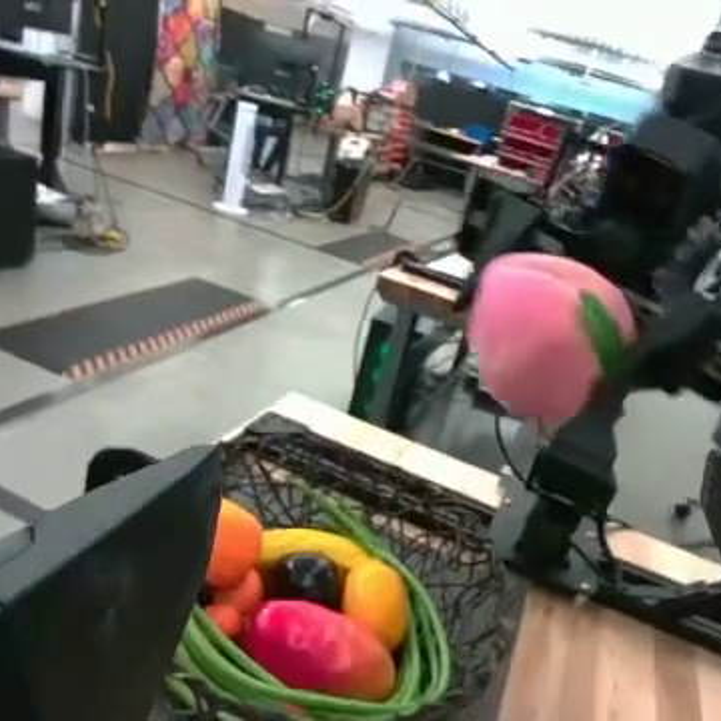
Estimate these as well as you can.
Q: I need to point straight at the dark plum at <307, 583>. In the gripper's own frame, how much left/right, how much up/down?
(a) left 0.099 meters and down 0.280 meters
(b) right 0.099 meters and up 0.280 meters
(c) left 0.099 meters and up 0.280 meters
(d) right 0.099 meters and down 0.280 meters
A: a
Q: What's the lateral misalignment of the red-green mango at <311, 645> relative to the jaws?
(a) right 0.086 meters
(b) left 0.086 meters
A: b
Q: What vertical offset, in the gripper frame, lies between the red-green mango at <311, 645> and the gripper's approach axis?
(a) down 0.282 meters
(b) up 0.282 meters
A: a
